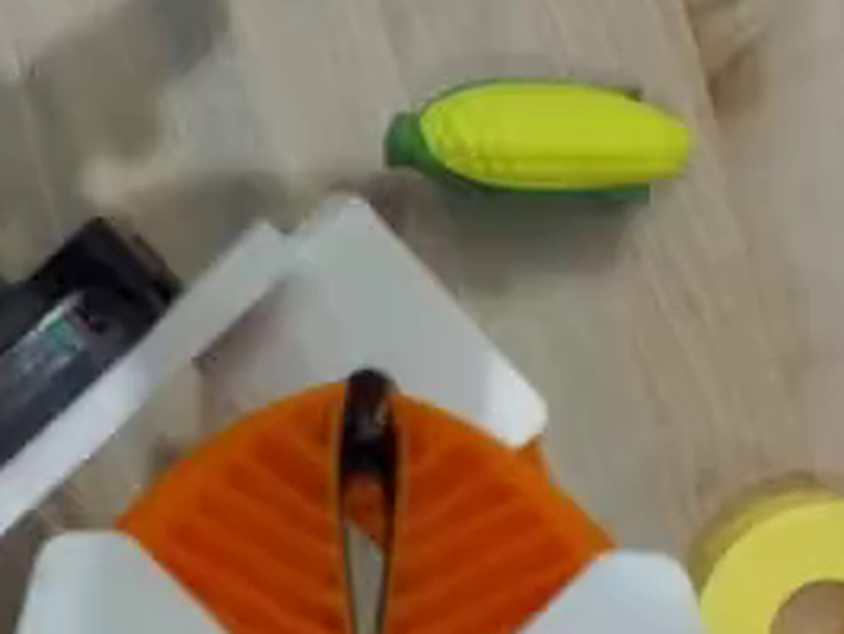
To fit around the yellow vegetable, the fingers should spread three centimetres.
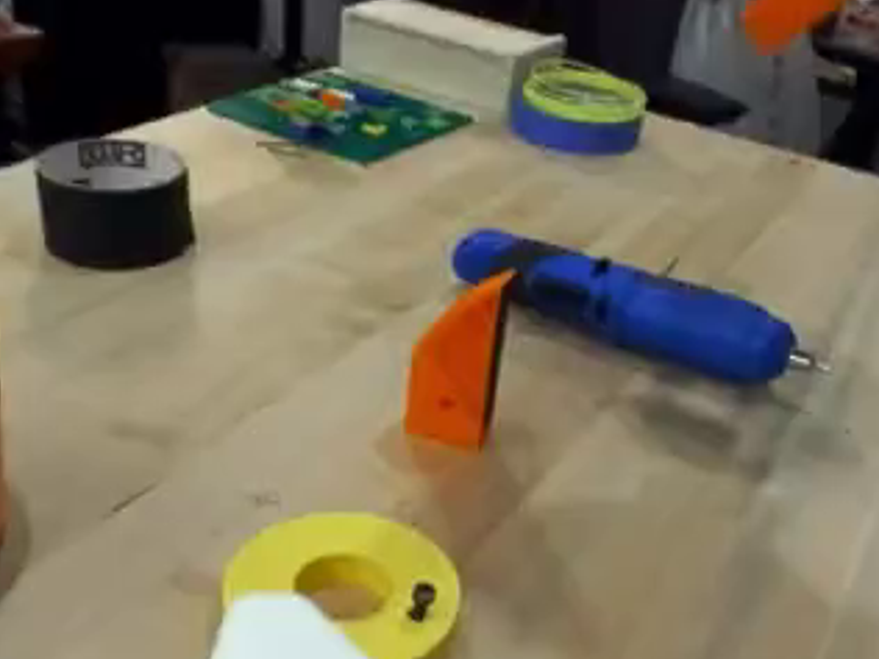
To fit around the black tape roll, the fingers should spread eight centimetres.
